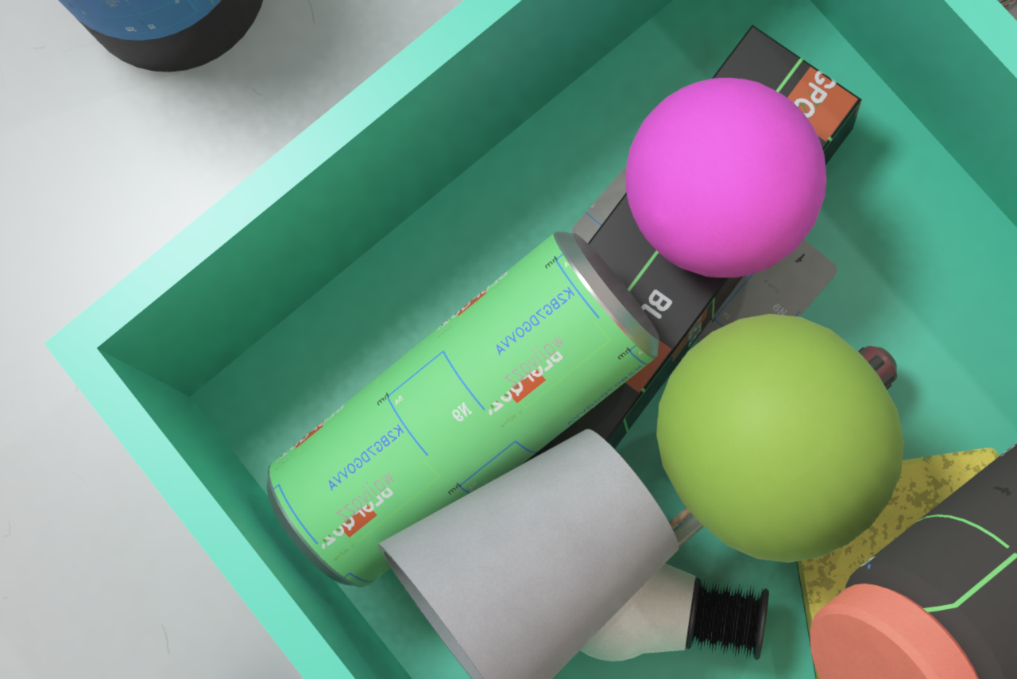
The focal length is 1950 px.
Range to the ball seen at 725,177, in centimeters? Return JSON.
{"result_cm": 62.1}
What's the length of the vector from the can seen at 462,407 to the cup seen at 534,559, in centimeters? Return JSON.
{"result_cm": 5.6}
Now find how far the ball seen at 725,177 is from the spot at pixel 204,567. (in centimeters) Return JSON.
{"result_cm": 25.1}
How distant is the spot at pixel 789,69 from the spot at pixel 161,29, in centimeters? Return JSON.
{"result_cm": 22.8}
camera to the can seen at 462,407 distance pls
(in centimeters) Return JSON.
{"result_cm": 62.8}
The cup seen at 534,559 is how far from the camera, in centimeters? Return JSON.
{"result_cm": 60.5}
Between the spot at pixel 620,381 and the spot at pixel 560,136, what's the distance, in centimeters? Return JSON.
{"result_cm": 13.6}
